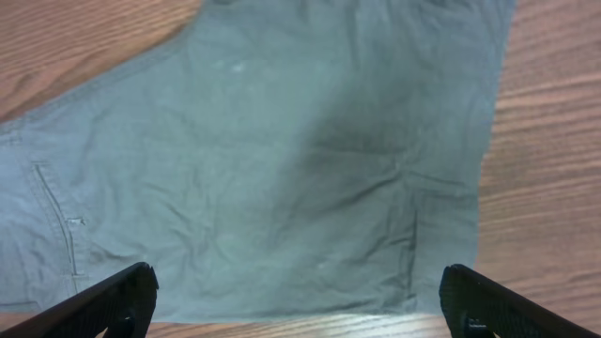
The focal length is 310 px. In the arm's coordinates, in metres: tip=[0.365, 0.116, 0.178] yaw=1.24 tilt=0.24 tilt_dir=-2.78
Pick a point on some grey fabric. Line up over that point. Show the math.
Grey fabric: pixel (257, 162)
Spot straight below the gripper: (331, 156)
Gap right in the picture ≈ -0.069 m
Gap up in the picture ≈ -0.009 m
Picture right, in the arm's axes = (cos(yaw), sin(yaw)) = (cos(1.24), sin(1.24)) = (0.325, 0.946)
Picture up, in the arm's axes = (-sin(yaw), cos(yaw)) = (-0.946, 0.325)
Move = gap right × picture right + gap up × picture up = -0.069 × (0.325, 0.946) + (-0.009) × (-0.946, 0.325) = (-0.014, -0.068) m
Target = tip + move = (0.365, 0.116) + (-0.014, -0.068) = (0.351, 0.048) m
Distance to move = √((-0.014)² + (-0.068)²) = 0.069 m
Lined up before moving (within 0.02 m)? 0.069 ≥ 0.02, so no
